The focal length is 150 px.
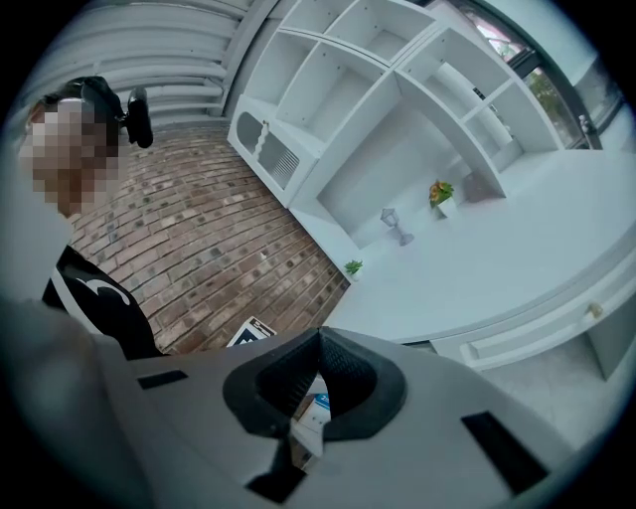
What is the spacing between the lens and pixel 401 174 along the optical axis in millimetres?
637

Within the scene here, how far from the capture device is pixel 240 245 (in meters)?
0.643

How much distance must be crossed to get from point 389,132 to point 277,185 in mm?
607

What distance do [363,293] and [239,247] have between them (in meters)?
0.564

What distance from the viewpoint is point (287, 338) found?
0.086 meters

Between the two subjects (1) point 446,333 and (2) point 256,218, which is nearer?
(1) point 446,333

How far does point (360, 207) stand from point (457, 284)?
679 mm

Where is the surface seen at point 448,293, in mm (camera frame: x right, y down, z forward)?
(256, 79, 238)

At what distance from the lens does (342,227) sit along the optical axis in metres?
0.934

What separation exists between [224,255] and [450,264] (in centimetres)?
77.4

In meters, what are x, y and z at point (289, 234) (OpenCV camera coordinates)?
(-0.166, -0.113, 0.838)

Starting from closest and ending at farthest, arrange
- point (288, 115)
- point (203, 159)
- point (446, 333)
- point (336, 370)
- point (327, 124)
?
point (336, 370) < point (446, 333) < point (288, 115) < point (327, 124) < point (203, 159)

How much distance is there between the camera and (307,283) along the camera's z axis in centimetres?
74.9

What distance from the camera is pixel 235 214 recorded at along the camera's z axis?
0.694m

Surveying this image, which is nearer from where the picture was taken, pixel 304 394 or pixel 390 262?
pixel 304 394

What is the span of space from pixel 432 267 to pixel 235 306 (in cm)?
66.8

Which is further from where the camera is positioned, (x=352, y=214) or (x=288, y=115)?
(x=352, y=214)

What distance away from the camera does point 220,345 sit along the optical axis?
42.0cm

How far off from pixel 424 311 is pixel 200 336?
0.654m

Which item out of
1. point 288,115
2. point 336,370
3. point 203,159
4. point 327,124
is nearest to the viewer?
point 336,370

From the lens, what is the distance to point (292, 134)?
0.520 metres

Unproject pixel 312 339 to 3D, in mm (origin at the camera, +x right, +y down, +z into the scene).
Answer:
(-4, 56, 90)

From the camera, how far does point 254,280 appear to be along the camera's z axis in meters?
0.607
